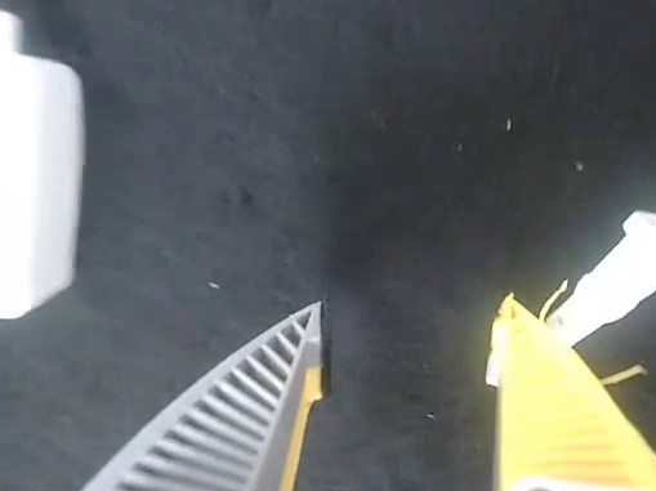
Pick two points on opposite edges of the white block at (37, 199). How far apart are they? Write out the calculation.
Real span ≈ 5.1 cm
Edges: (37, 57), (37, 307)
Span in pixels = 307 − 57 = 250 px
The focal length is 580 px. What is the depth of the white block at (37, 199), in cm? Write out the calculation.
Depth = focal length × real span ÷ span in pixels = 580 × 5.1 ÷ 250 = 11.8 cm
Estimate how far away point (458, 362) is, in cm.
13.4
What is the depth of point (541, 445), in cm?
8.6
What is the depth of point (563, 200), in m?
0.12
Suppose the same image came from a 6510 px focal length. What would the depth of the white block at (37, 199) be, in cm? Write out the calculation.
Depth = focal length × real span ÷ span in pixels = 6510 × 5.1 ÷ 250 = 132.8 cm
